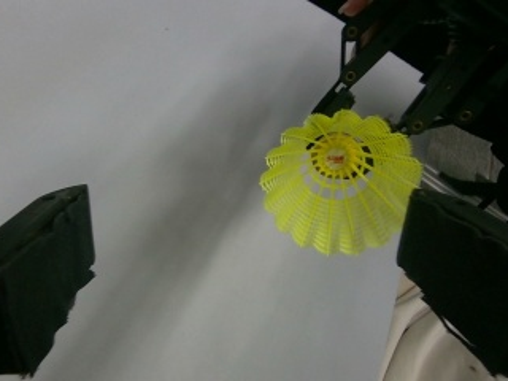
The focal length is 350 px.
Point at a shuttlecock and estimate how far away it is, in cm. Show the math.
Location: (340, 180)
Opposite edges: (310, 246), (365, 118)
Size in the image = sqrt((365 - 310)**2 + (246 - 118)**2) = 139 px
Actual size ~ 6.1 cm
Depth = focal length * actual size / size in the image = 350 * 6.1 / 139 = 15.4 cm
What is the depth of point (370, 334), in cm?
27.6
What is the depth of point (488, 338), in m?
0.07
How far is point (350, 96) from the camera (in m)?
0.19
